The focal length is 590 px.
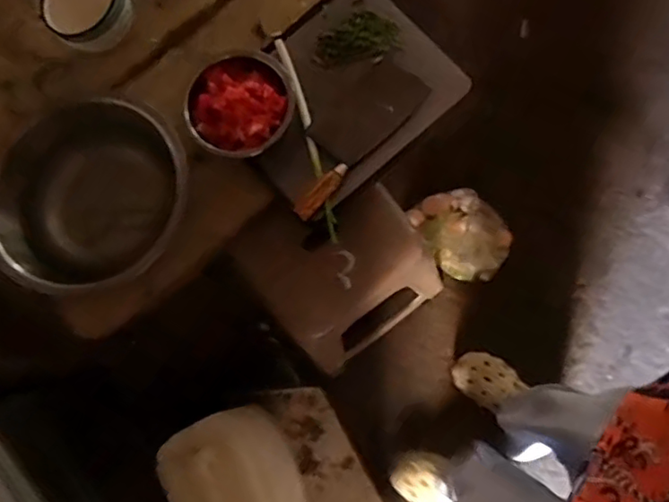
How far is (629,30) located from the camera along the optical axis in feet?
4.669

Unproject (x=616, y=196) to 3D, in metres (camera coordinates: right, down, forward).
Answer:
(0.677, -0.130, 1.418)

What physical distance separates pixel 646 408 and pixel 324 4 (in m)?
0.811

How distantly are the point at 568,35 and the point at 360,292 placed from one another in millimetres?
916

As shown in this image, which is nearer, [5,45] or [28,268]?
[28,268]

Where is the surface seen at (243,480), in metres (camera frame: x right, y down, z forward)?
(-0.155, 0.391, 1.004)

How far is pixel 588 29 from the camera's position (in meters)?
1.453

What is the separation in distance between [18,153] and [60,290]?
209 mm

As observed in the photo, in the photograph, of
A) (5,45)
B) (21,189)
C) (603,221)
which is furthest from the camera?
(603,221)

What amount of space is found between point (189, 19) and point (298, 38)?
217 mm

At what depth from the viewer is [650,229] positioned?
4.412ft

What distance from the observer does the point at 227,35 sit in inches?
39.17

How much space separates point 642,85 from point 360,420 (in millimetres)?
1043

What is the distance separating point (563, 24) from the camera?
4.805ft

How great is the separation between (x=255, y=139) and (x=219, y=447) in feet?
1.718

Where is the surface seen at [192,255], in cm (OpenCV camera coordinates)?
(-22.9, 0.8, 95.3)

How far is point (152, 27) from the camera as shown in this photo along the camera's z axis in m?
1.019

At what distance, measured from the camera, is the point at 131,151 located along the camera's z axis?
0.936 metres

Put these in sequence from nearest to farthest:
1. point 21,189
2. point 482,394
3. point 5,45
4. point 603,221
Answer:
point 21,189
point 5,45
point 482,394
point 603,221

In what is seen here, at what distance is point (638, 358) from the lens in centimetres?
132.3

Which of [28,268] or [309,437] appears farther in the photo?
[309,437]

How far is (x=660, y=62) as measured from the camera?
1414 mm
